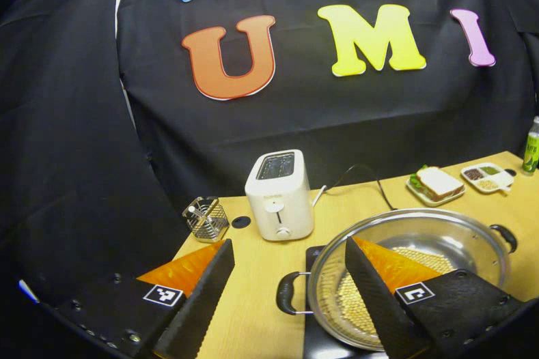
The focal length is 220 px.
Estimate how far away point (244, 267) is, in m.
0.370
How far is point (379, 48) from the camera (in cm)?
57.3
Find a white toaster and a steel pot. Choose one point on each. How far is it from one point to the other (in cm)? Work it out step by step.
White toaster: at (277, 183), depth: about 40.4 cm
Steel pot: at (390, 231), depth: about 29.2 cm
Gap in the image plane: about 19.3 cm
Depth gap = 40.4 - 29.2 = 11.2 cm
Distance = sqrt(gap in the image plane^2 + depth gap^2) = sqrt(19.3^2 + 11.2^2) = 22.3 cm
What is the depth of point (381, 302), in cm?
6.9
